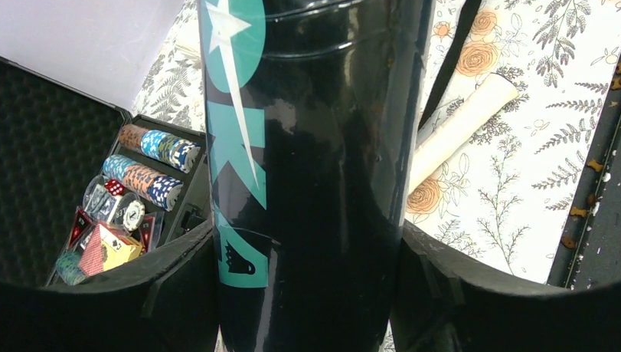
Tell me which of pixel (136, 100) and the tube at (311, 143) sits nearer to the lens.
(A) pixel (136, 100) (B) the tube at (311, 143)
B
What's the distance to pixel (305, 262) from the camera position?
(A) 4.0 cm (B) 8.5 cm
B
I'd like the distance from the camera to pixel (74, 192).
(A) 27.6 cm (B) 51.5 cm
B
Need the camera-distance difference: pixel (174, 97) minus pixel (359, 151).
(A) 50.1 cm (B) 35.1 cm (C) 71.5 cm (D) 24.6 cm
A
